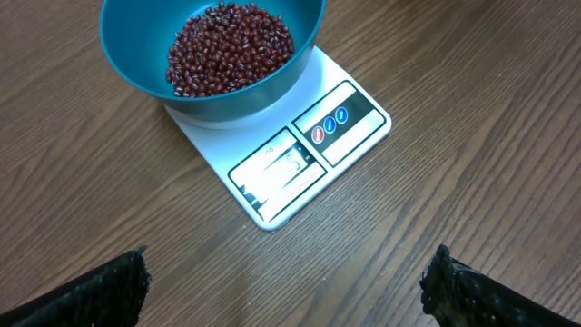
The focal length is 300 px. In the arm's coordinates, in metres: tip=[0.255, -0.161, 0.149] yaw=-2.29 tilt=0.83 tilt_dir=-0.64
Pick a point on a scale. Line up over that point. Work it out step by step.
Scale: at (304, 154)
Where the gripper would land: (306, 274)
Gap right in the picture ~ 0.000 m
Gap up in the picture ~ 0.097 m
Picture right, in the arm's axes = (cos(yaw), sin(yaw)) = (cos(-2.29), sin(-2.29)) = (-0.659, -0.752)
Picture up, in the arm's axes = (-sin(yaw), cos(yaw)) = (0.752, -0.659)
Move = gap right * picture right + gap up * picture up = 0.000 * (-0.659, -0.752) + 0.097 * (0.752, -0.659) = (0.073, -0.064) m
Goal = tip + move = (0.255, -0.161) + (0.073, -0.064) = (0.328, -0.225) m
Distance to move = sqrt(0.073**2 + (-0.064)**2) = 0.097 m
Lined up to begin with (within 0.02 m)? 0.097 >= 0.02, so no
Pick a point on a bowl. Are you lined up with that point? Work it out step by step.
Bowl: at (137, 64)
Where the gripper would land: (306, 274)
Gap right in the picture ~ -0.131 m
Gap up in the picture ~ 0.154 m
Picture right, in the arm's axes = (cos(yaw), sin(yaw)) = (cos(-2.29), sin(-2.29)) = (-0.659, -0.752)
Picture up, in the arm's axes = (-sin(yaw), cos(yaw)) = (0.752, -0.659)
Move = gap right * picture right + gap up * picture up = -0.131 * (-0.659, -0.752) + 0.154 * (0.752, -0.659) = (0.202, -0.003) m
Goal = tip + move = (0.255, -0.161) + (0.202, -0.003) = (0.457, -0.164) m
Distance to move = sqrt(0.202**2 + (-0.003)**2) = 0.202 m
Lined up (within 0.02 m)? 0.202 >= 0.02, so no
